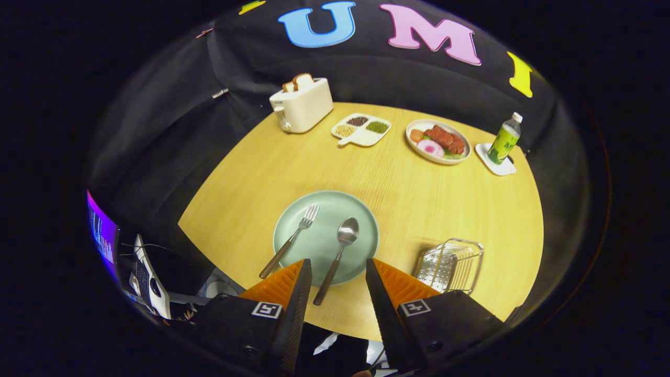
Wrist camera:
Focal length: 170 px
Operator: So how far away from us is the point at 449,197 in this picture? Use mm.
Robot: Somewhere near 325 mm.
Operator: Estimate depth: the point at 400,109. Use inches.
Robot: Maybe 22.6 in.
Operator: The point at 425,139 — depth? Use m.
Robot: 0.427 m from the camera.
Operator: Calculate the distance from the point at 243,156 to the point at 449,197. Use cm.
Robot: Straight line: 64.2 cm.
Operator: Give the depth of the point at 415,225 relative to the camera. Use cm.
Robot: 30.4 cm or so.
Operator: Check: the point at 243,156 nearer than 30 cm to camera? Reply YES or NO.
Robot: NO
